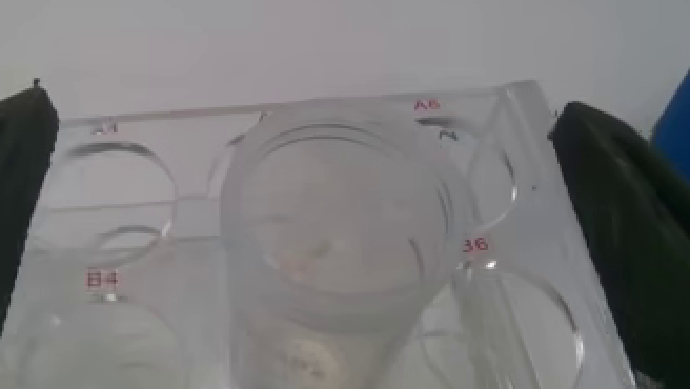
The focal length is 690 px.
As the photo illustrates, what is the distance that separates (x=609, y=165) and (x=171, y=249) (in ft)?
0.295

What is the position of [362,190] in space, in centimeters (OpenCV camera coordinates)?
(0.2, -0.1, 9.3)

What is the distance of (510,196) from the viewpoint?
0.527 ft

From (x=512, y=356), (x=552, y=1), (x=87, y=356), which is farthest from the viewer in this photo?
(x=552, y=1)

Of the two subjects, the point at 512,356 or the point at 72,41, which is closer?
the point at 512,356

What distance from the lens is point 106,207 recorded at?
15.1 centimetres

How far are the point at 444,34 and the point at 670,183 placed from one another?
17.0 centimetres

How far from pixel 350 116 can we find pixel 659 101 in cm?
20.5

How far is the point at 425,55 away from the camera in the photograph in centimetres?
25.9

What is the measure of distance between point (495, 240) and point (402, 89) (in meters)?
0.101

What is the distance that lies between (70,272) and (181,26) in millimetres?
132

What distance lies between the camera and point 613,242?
11.5cm

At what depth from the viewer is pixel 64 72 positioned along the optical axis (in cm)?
23.1

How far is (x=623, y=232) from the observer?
0.363 ft

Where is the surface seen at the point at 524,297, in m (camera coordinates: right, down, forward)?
(0.039, 0.023, 0.162)

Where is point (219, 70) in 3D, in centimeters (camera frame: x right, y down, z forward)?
(-4.5, -4.5, 24.1)

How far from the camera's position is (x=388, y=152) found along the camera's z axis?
3.68 inches

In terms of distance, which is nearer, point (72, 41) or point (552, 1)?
point (72, 41)

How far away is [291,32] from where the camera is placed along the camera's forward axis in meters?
0.255

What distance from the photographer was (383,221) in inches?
3.67

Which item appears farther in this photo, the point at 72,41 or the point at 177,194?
the point at 72,41

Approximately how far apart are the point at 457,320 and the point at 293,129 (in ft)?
0.378

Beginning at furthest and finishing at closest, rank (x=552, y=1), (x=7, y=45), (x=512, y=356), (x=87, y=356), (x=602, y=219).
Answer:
(x=552, y=1)
(x=7, y=45)
(x=512, y=356)
(x=87, y=356)
(x=602, y=219)
